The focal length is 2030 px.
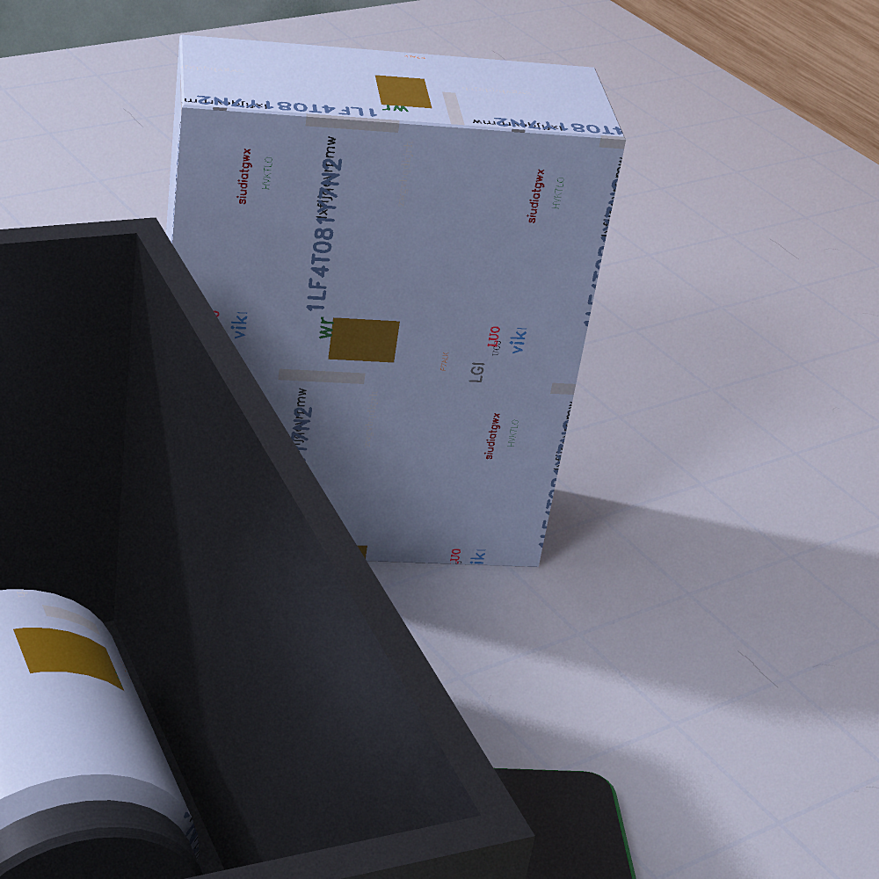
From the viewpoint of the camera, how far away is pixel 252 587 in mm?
608

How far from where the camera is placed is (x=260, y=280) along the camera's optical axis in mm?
745

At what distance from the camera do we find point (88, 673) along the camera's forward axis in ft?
2.037

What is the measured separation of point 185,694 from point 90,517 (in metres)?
0.085

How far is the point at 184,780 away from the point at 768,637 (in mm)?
253

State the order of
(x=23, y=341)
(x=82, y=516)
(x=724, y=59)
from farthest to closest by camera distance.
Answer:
(x=724, y=59), (x=82, y=516), (x=23, y=341)

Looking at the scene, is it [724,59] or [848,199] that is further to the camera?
[724,59]

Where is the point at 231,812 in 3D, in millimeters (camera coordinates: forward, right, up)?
(657, -67, -121)

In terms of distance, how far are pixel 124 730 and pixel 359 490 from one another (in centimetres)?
21.8

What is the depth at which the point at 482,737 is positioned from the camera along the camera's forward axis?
0.748 meters

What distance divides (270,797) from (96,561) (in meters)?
0.165

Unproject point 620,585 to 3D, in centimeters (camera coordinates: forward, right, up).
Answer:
(83.6, 7.4, -6.0)

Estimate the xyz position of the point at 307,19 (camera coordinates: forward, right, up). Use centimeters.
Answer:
(128.2, -8.3, 26.5)

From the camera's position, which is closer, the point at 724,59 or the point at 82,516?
the point at 82,516

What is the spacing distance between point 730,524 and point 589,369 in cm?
12.8

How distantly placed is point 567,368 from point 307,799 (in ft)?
0.830

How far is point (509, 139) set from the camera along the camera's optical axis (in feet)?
2.377

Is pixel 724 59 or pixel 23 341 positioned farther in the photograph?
pixel 724 59

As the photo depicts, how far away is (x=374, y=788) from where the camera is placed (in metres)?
0.533

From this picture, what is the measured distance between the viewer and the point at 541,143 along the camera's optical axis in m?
0.727

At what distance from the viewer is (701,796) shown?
73.7 cm

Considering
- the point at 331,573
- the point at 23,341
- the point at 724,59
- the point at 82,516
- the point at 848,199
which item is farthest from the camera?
the point at 724,59

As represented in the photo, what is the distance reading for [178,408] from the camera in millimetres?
657
